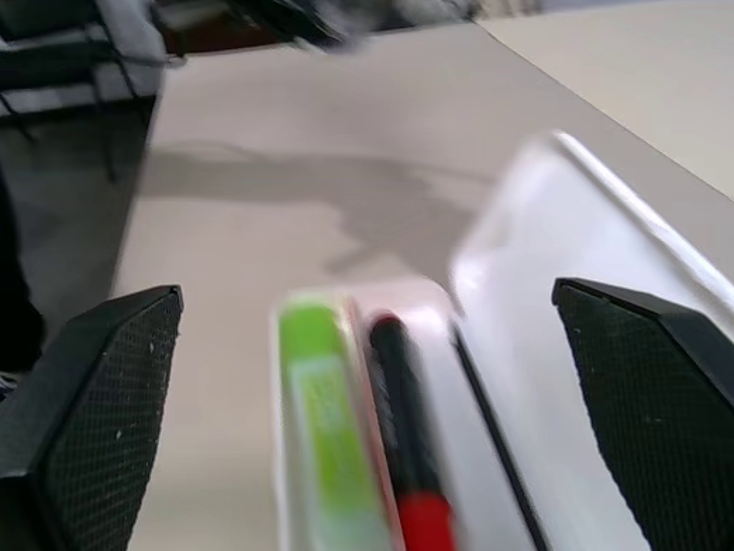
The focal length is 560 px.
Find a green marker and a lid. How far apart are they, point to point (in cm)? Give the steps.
Green marker: at (343, 508), depth ≈ 19.5 cm
Lid: at (562, 219), depth ≈ 21.9 cm
Gap across the image ≈ 13.6 cm
Depth gap = 21.9 - 19.5 = 2.4 cm
Distance = sqrt(gap across the image^2 + depth gap^2) = sqrt(13.6^2 + 2.4^2) = 13.8 cm
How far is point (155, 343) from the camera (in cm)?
8.8
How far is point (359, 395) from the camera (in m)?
0.235
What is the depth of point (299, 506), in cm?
21.0
